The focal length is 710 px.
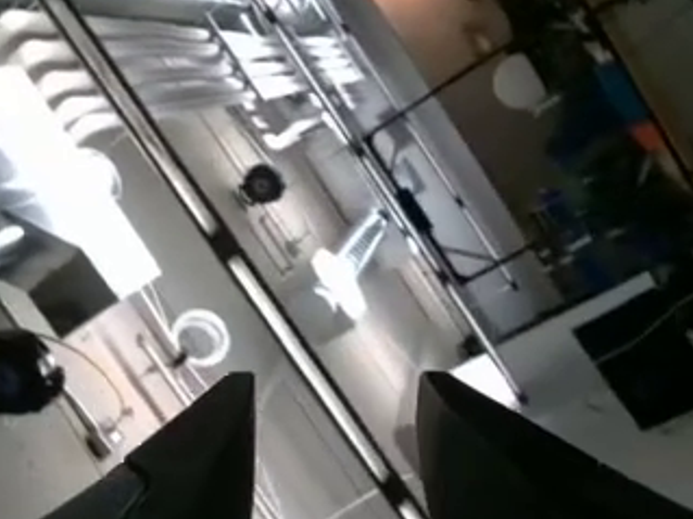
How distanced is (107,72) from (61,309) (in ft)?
2.899

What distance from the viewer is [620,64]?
8.451 ft

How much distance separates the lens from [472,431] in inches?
3.29

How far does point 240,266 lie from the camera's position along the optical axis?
2.633 meters

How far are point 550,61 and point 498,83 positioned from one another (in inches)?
7.81

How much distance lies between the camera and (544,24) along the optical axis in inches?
106.77

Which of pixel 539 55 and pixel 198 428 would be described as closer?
pixel 198 428

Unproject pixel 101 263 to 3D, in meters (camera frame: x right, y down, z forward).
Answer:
(-0.849, 0.015, 2.368)

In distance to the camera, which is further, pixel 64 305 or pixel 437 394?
pixel 64 305

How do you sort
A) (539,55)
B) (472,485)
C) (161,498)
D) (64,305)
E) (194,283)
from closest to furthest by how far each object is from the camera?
(161,498), (472,485), (64,305), (539,55), (194,283)

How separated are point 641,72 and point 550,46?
1.102ft

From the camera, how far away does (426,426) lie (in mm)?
99

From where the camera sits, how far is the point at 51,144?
244.5 cm

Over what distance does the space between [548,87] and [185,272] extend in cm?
163.4

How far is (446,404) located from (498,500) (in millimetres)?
18

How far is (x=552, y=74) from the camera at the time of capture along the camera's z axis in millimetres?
2717

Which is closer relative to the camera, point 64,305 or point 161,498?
point 161,498

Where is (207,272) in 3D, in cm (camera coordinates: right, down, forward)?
(-62.3, 5.9, 310.0)

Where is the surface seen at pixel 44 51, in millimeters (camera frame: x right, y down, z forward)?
(-1271, -877, 2882)

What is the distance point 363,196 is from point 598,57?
7.633 ft

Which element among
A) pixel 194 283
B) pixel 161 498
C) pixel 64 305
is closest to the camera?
pixel 161 498

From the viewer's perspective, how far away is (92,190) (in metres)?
2.492

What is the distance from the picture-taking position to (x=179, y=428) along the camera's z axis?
0.079 metres
